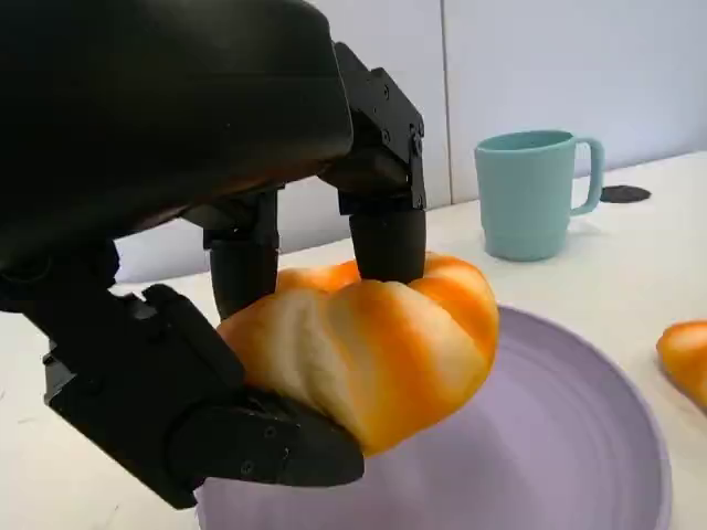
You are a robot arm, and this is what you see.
> What's the range from the camera to the plate @ (574, 443) in cm? Just the number.
19.9
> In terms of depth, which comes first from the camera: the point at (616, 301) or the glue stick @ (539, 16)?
not in frame
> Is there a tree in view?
no
> Depth check: is the point at (600, 73) in front of the point at (493, 505) from the camera's point of view?
no
